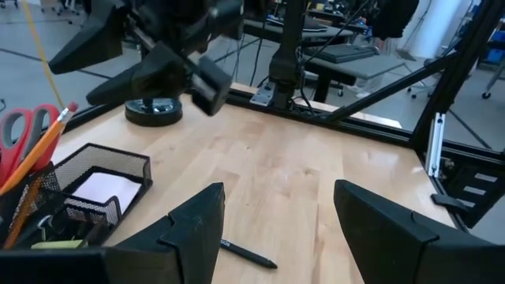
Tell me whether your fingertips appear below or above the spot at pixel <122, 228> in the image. In the image, the fingertips are above the spot at pixel <122, 228>.
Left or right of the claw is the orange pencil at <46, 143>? Left, as far as I can tell.
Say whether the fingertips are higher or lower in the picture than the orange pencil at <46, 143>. The fingertips are lower in the picture.
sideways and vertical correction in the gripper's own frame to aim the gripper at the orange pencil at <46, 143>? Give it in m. To line the gripper up with the orange pencil at <46, 143> in its own frame, it should move 0.223 meters left and 0.032 meters down.
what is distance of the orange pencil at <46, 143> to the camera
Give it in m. The camera is 0.258 meters from the orange pencil at <46, 143>.
